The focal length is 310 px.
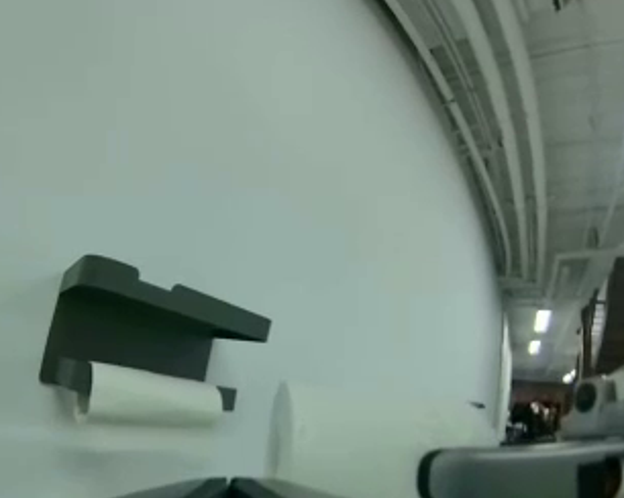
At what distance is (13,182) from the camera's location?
18.7 cm

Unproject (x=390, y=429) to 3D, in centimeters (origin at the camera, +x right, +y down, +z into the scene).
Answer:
(3.8, 7.5, 12.2)

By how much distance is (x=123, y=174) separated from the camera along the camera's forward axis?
274 mm

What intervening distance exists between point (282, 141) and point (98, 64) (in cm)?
28.5

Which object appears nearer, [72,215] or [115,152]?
[72,215]

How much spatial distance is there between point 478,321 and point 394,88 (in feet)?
4.61

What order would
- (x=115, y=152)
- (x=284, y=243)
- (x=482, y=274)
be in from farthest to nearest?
(x=482, y=274) > (x=284, y=243) > (x=115, y=152)

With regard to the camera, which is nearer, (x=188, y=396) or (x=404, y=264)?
(x=188, y=396)

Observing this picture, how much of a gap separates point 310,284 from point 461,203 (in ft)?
5.06

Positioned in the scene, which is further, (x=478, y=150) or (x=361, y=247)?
(x=478, y=150)

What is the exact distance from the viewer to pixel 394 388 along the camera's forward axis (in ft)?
2.36

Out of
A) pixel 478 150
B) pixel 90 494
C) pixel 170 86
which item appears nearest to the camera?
pixel 90 494

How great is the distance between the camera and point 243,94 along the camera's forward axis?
1.469 feet

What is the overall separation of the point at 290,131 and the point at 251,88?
92mm

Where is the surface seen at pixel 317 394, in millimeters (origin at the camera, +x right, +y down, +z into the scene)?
(5, 67, 134)

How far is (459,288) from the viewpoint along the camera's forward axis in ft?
4.67

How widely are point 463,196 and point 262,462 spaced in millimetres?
1871

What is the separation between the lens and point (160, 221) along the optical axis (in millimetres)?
298

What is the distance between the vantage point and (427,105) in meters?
1.49

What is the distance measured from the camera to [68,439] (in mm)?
170

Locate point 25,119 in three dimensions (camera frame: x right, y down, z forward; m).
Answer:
(-0.244, -0.138, 0.203)

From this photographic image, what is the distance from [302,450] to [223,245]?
28.6 centimetres

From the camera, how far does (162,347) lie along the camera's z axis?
267 mm
